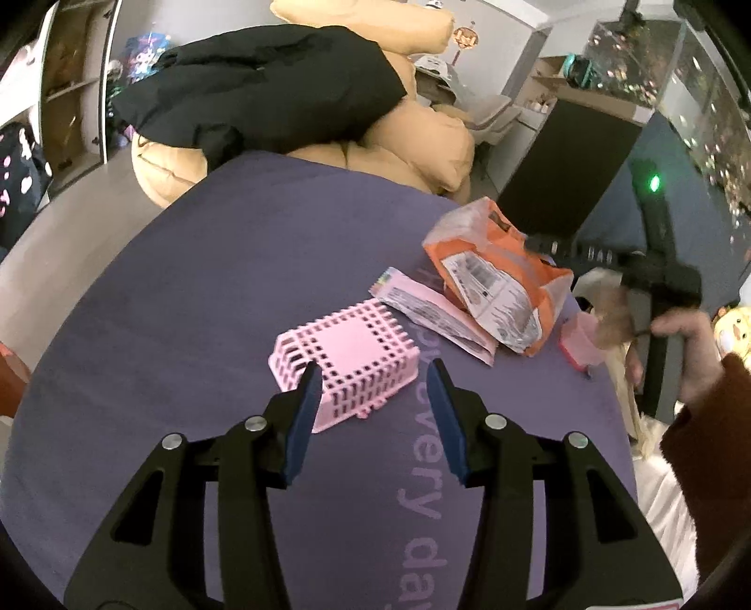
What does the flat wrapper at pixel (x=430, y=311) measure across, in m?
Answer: It's about 0.028 meters across.
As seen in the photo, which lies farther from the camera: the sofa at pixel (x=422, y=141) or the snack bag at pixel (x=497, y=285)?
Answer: My answer is the sofa.
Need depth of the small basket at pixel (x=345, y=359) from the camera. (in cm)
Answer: Around 15.2 centimeters.
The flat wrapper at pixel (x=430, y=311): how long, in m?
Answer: Roughly 0.115 meters.
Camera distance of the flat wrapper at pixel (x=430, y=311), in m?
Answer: I'd say 0.228 meters.
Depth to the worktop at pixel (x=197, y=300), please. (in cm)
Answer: Roughly 18.5 centimeters from the viewpoint.
